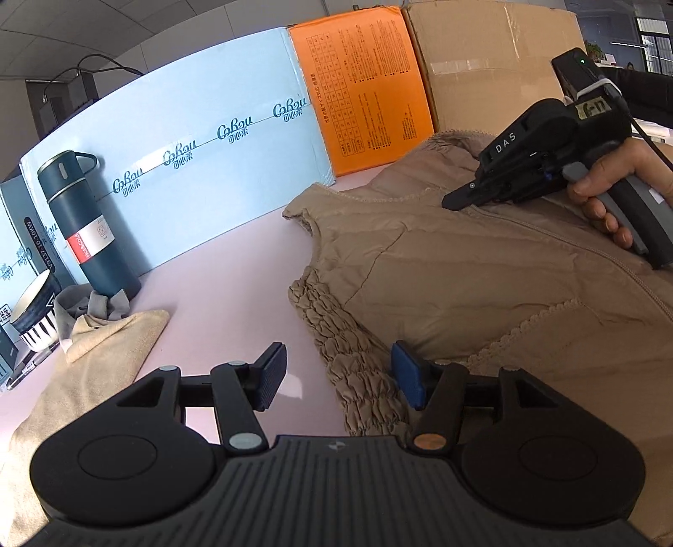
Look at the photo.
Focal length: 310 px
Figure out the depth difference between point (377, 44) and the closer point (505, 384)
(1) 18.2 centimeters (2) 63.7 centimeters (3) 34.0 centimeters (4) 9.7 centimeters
(3) 34.0 centimeters

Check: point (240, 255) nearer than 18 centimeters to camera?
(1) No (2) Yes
(1) No

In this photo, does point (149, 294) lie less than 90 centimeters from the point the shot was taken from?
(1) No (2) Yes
(2) Yes

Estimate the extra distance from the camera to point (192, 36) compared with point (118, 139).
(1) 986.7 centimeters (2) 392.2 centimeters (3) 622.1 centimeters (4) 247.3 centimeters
(4) 247.3 centimeters

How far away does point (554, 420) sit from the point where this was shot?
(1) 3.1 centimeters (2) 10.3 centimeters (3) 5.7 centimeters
(3) 5.7 centimeters

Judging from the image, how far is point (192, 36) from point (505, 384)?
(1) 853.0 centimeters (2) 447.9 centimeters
(2) 447.9 centimeters

